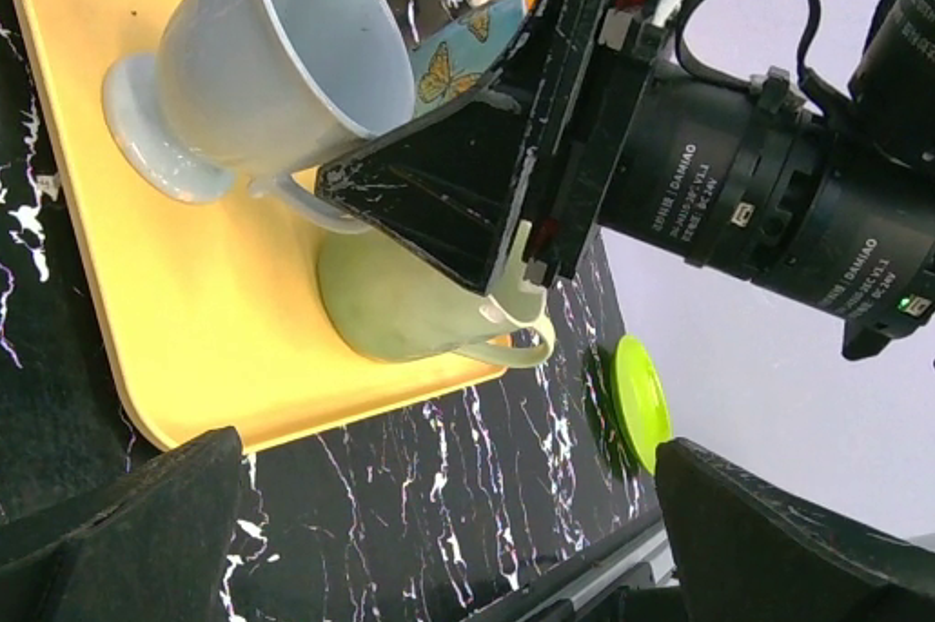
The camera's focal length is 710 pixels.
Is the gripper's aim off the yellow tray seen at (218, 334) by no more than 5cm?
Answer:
no
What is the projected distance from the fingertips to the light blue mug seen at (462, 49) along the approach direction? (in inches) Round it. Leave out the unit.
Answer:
12
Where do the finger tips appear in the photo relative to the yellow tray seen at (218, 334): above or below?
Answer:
below
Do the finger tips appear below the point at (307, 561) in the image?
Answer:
no
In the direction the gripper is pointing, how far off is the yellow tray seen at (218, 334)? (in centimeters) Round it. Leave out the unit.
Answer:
12
